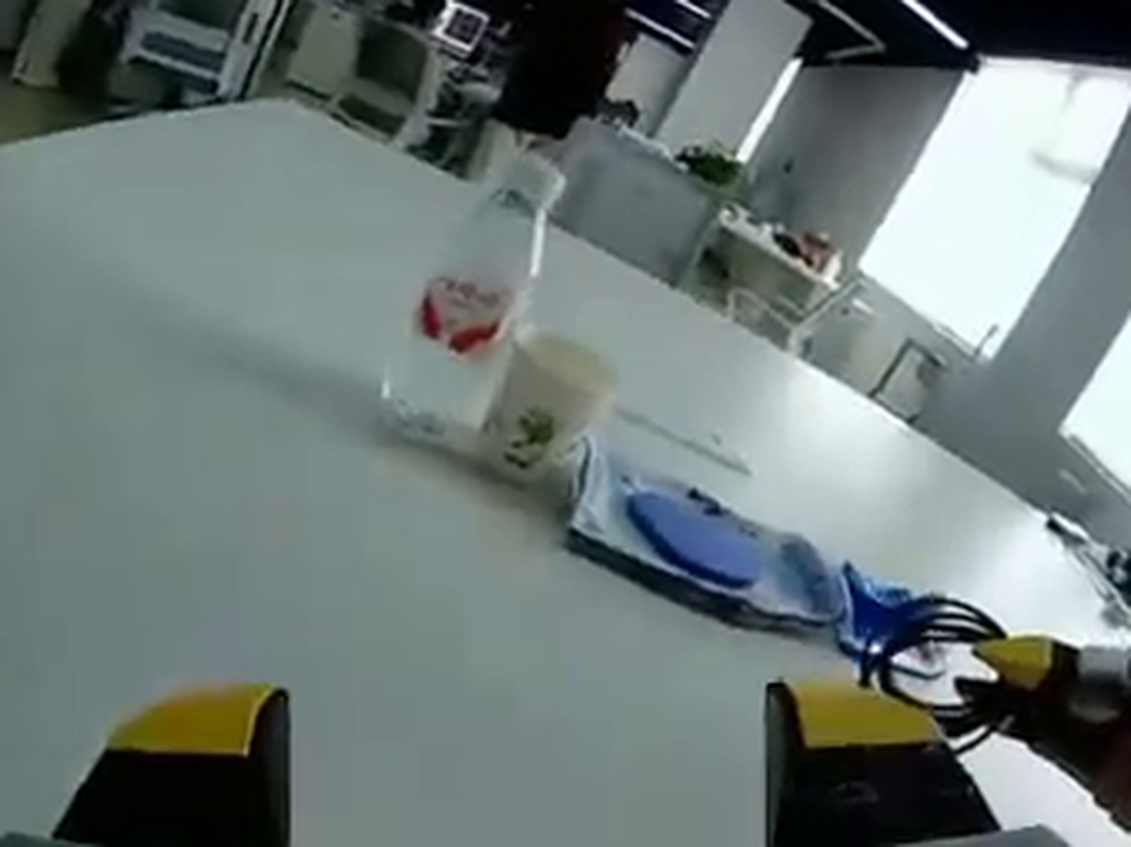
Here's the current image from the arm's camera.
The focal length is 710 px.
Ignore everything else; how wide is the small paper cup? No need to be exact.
About 6 cm.
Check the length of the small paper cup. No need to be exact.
About 9 cm.
